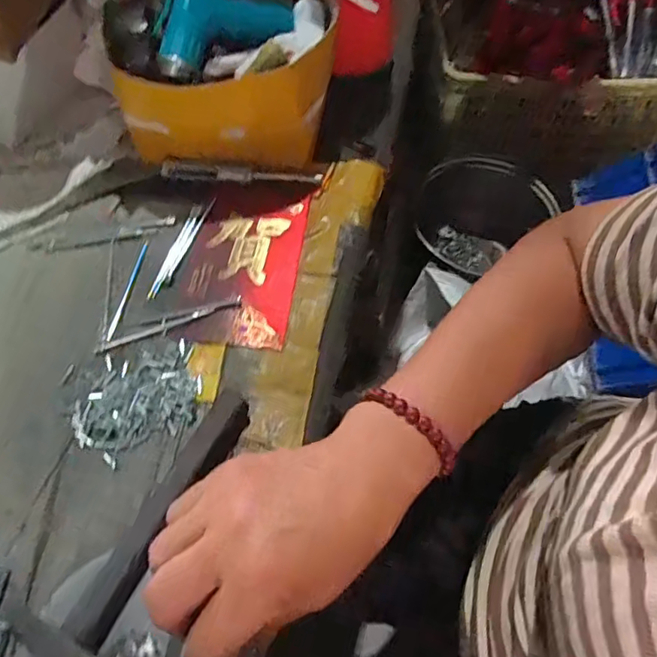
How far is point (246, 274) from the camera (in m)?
0.421
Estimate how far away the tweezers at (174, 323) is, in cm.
40.2
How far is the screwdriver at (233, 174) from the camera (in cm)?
46.4
